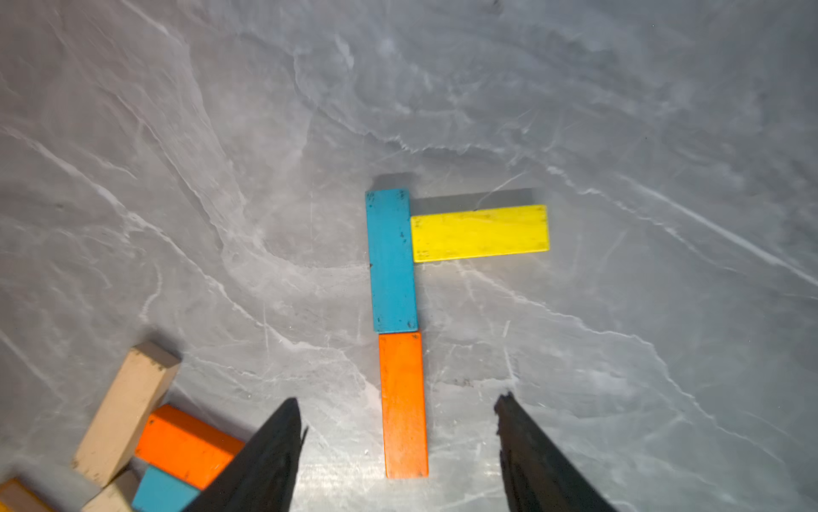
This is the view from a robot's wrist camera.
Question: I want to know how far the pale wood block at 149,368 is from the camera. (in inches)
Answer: 7.8

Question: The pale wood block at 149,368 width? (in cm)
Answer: 3.4

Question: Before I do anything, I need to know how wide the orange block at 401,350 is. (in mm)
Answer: 28

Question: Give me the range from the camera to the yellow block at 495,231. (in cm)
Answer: 19.2

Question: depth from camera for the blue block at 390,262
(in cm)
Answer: 19.4

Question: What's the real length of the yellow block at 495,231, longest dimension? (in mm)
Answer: 90

